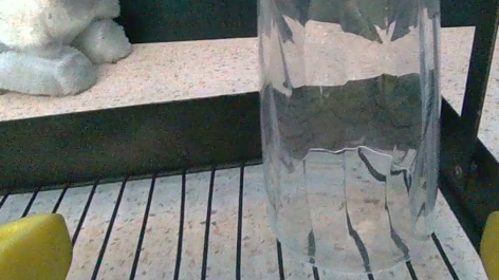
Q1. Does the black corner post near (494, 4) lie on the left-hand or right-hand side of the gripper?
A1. Right, I think.

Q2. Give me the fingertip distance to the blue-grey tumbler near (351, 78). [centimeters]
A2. The gap is 7 cm.

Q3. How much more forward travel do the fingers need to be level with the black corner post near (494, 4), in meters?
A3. Estimated 0.07 m.

